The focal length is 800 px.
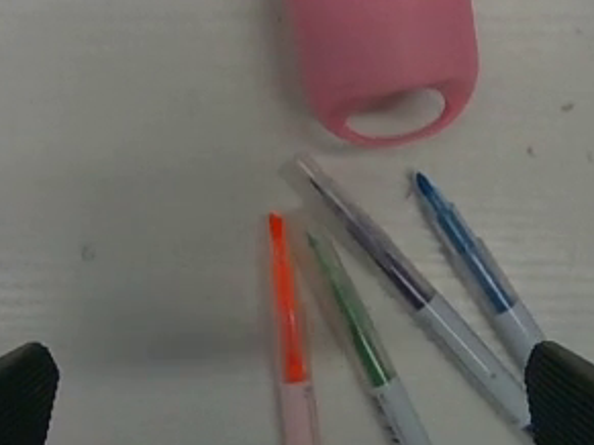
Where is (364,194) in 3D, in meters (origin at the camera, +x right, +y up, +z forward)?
(0.018, 0.007, 0.216)

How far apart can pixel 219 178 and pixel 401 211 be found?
50 millimetres

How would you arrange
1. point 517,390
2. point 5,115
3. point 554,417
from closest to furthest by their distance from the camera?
point 554,417, point 5,115, point 517,390

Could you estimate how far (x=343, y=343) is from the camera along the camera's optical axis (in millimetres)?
221

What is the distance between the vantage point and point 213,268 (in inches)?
8.44

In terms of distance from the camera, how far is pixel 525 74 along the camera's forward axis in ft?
0.709

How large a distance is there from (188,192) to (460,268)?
0.077 m

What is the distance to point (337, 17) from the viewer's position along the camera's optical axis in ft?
0.568

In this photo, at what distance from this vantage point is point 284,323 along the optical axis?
0.217m

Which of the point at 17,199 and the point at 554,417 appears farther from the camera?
the point at 17,199

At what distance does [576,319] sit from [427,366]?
46mm

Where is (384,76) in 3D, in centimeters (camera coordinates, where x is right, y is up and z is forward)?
(1.9, 3.1, 17.4)

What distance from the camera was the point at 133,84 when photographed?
0.206m

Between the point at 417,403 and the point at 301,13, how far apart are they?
4.49 inches

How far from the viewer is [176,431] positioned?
220 mm

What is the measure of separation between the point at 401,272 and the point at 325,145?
40mm

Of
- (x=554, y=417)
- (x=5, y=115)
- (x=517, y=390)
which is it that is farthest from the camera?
(x=517, y=390)

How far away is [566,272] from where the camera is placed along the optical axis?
0.739ft

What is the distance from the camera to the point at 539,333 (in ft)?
0.743

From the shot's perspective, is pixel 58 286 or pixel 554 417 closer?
pixel 554 417

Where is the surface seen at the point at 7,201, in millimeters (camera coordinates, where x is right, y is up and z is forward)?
(-74, 5, 206)
